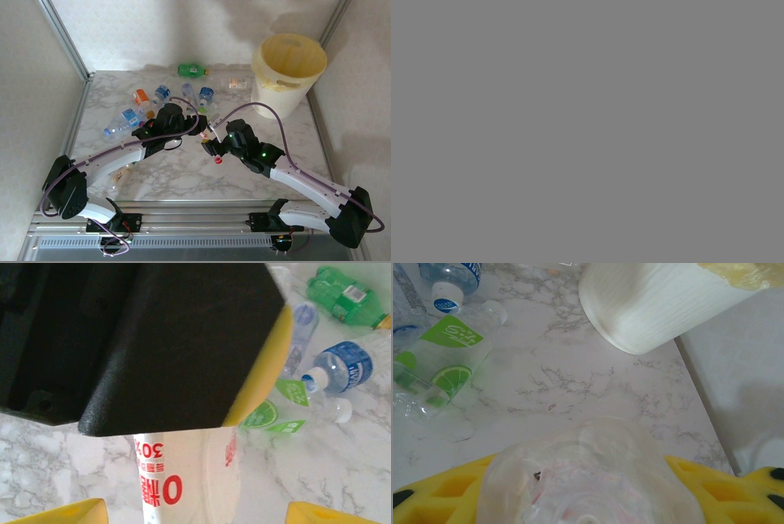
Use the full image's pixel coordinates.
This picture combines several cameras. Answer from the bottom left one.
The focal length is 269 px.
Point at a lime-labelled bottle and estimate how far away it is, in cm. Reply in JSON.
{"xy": [260, 414], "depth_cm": 30.5}
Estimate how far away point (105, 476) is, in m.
0.30
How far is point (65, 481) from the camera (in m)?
0.29
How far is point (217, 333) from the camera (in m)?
0.07
